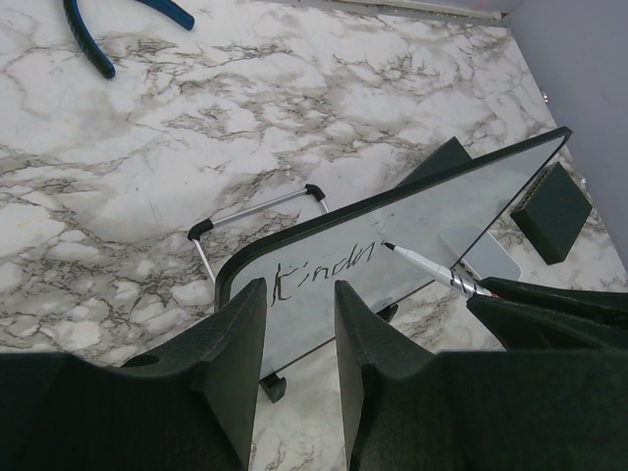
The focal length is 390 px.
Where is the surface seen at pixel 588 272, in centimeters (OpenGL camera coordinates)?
(44.4, -5.2, -62.3)

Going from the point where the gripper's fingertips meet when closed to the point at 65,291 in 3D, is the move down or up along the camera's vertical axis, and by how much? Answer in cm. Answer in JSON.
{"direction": "down", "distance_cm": 2.2}

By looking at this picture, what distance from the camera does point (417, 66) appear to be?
585mm

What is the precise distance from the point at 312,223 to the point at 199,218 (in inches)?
8.66

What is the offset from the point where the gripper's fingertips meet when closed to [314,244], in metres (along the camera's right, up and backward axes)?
(0.005, 0.017, -0.037)

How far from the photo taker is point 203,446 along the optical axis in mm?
72

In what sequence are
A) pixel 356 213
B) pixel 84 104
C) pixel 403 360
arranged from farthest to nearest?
pixel 84 104
pixel 356 213
pixel 403 360

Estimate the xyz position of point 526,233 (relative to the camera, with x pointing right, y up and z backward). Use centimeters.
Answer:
(31.5, 1.1, -57.5)

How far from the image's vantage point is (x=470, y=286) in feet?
0.751

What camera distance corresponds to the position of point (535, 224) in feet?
1.821

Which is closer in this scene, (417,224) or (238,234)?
(417,224)

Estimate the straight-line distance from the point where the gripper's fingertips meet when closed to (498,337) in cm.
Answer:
14.7

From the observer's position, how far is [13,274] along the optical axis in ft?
0.948

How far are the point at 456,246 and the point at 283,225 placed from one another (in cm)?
17.4

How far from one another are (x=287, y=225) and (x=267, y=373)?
0.152m

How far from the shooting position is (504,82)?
684 mm

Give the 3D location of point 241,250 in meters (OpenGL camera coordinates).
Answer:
(-0.032, -0.004, -0.163)

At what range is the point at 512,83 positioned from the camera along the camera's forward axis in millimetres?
694

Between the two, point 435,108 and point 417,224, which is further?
point 435,108

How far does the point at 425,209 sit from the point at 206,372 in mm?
197

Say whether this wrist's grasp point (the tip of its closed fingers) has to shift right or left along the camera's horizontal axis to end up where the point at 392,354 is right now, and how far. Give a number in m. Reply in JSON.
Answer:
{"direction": "right", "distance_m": 0.022}

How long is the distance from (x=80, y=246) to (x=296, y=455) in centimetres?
25.8

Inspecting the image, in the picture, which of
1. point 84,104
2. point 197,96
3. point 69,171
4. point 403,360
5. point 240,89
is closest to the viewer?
point 403,360

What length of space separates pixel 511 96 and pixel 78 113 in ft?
2.202

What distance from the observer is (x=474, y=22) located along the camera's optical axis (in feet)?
2.330

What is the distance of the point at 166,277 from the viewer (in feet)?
1.104

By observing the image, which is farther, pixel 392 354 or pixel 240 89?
pixel 240 89
